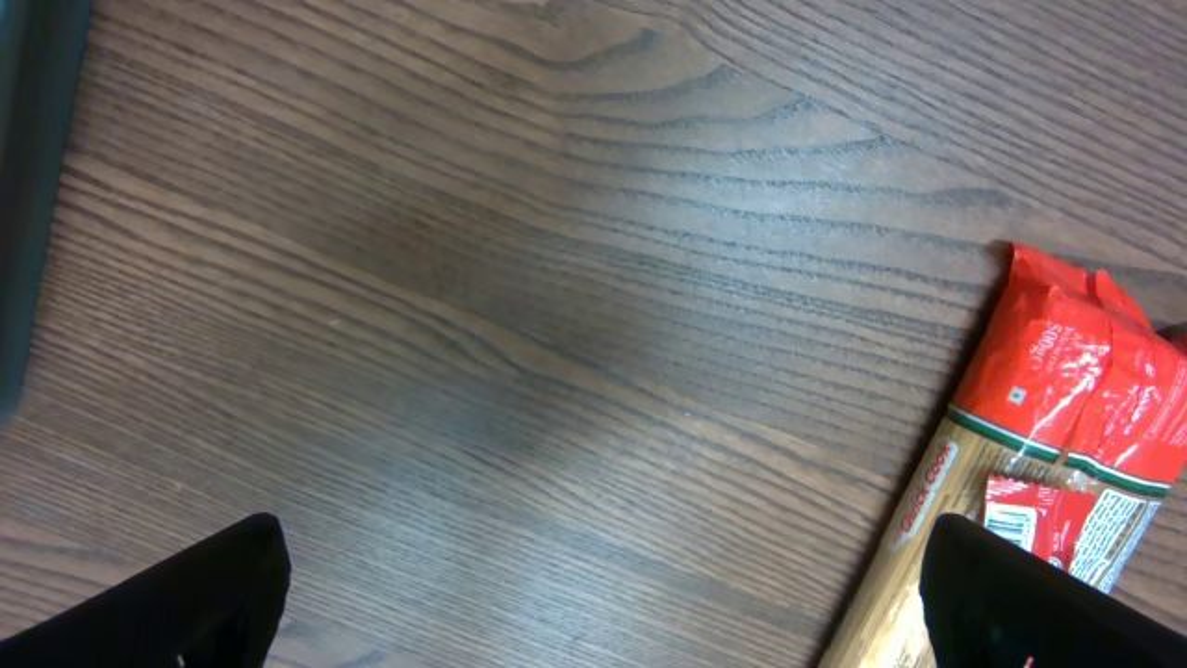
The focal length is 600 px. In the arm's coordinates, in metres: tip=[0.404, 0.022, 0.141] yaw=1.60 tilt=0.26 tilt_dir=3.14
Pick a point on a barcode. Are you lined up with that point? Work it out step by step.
Barcode: at (1011, 520)
Where the gripper would land: (591, 349)
Error right in the image ≈ 0.151 m
Error up in the image ≈ -0.053 m
Image right, in the arm's axes = (cos(yaw), sin(yaw)) = (cos(1.60), sin(1.60)) = (-0.029, 1.000)
Image up, in the arm's axes = (-sin(yaw), cos(yaw)) = (-1.000, -0.029)
Move = error right × image right + error up × image up = 0.151 × (-0.029, 1.000) + (-0.053) × (-1.000, -0.029) = (0.049, 0.153) m
Goal = tip + move = (0.404, 0.022) + (0.049, 0.153) = (0.453, 0.175) m
Distance to move = √(0.049² + 0.153²) = 0.161 m
Lined up (within 0.02 m)? 0.161 ≥ 0.02, so no
